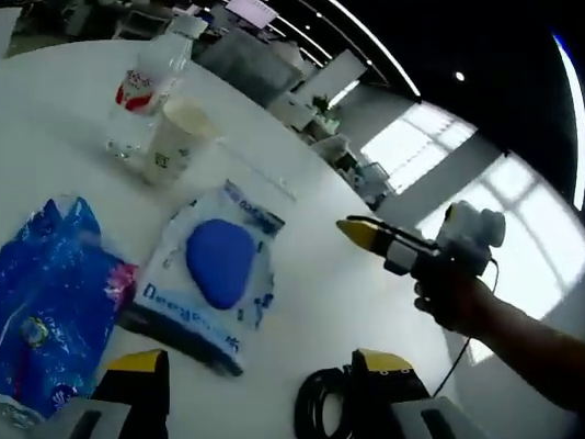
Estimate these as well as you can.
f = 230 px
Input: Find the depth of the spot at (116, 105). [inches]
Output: 7.1 inches
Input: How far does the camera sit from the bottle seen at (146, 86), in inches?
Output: 6.6 inches
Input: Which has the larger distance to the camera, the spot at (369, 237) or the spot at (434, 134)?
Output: The spot at (434, 134)
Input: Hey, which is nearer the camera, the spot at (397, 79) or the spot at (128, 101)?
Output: The spot at (128, 101)
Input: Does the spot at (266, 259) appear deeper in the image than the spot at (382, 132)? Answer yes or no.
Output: No
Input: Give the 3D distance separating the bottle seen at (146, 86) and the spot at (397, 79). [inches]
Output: 208.8 inches
